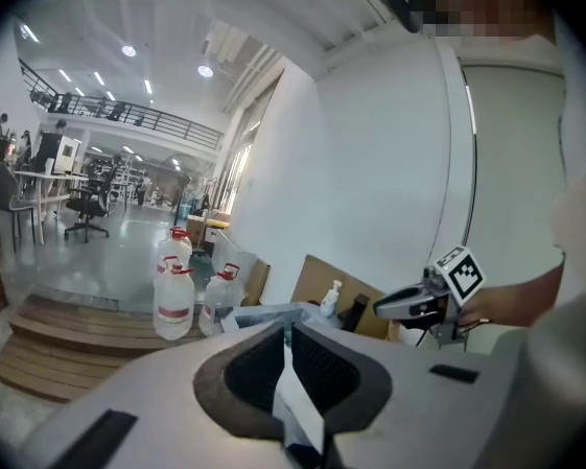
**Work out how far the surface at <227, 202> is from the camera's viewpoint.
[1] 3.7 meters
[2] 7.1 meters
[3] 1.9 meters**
[1] 3.7 meters

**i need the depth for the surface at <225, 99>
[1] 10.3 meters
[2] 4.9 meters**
[2] 4.9 meters

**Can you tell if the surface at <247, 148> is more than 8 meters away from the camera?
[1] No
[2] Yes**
[1] No

